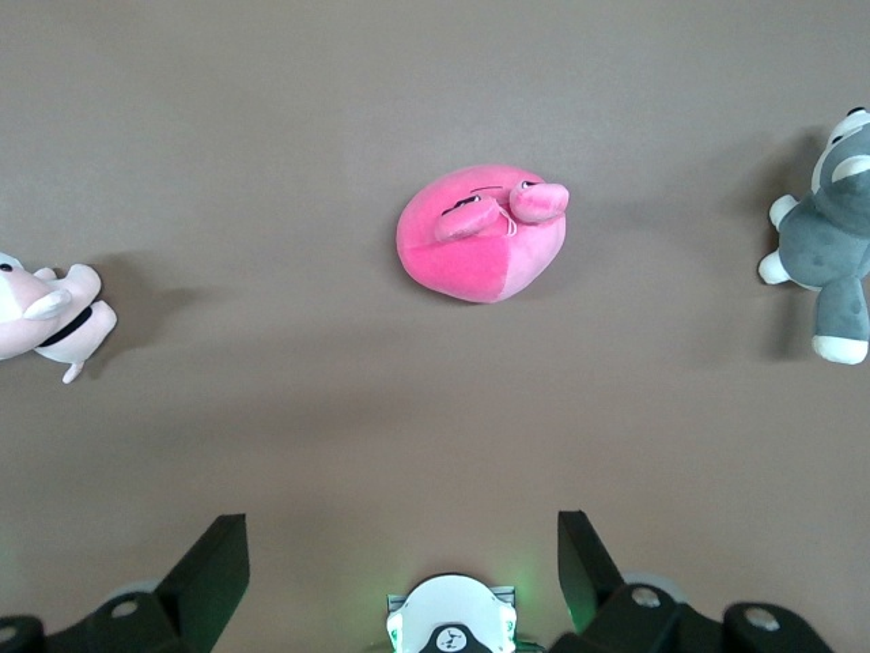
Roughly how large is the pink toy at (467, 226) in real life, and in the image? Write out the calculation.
Real size: about 17.0 cm
Edge pixels: (407, 207), (555, 254)
Size in the image = sqrt((555 - 407)^2 + (254 - 207)^2) = 155 px
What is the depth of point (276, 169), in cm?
64.5
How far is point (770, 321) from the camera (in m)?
0.692
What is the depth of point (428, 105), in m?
0.634
